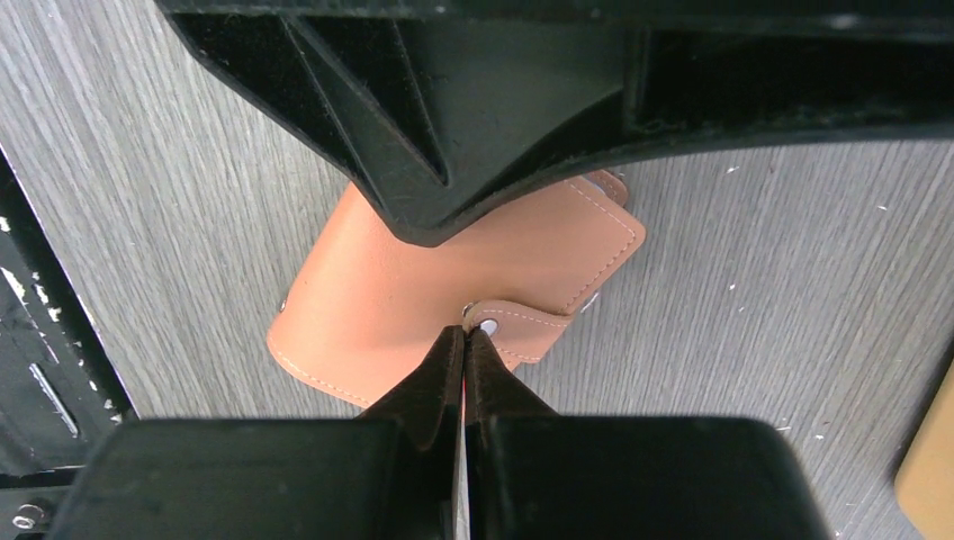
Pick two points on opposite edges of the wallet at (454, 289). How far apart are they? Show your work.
Actual span ~ 9.8 cm
Edge pixels: (286, 299), (602, 282)
Span in the image = sqrt((602 - 286)**2 + (299 - 282)**2) = 316 px
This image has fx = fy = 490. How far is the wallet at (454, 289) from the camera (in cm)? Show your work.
Distance from the camera = focal length * actual span / span in the image = 490 * 9.8 / 316 = 15.2 cm
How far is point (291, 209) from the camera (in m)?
0.149
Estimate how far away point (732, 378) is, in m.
0.195
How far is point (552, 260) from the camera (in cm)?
14.3
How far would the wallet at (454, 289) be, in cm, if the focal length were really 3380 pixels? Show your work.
Distance from the camera = focal length * actual span / span in the image = 3380 * 9.8 / 316 = 104.8 cm
